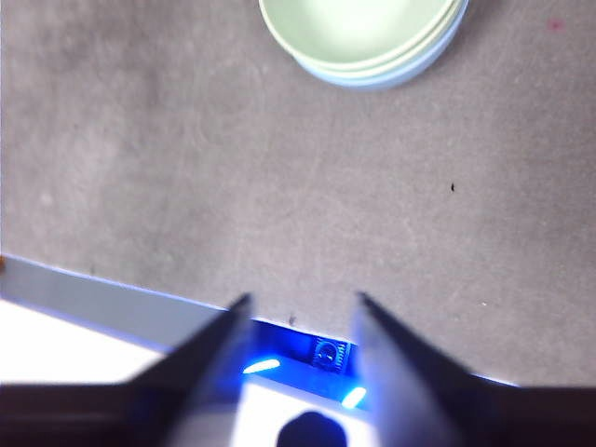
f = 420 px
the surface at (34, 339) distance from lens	17.7 inches
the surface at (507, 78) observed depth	12.1 inches
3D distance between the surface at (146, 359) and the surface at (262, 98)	10.5 inches
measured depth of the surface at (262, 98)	14.9 inches
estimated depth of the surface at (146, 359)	15.6 inches
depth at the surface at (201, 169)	15.5 inches
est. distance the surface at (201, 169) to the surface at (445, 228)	8.8 inches
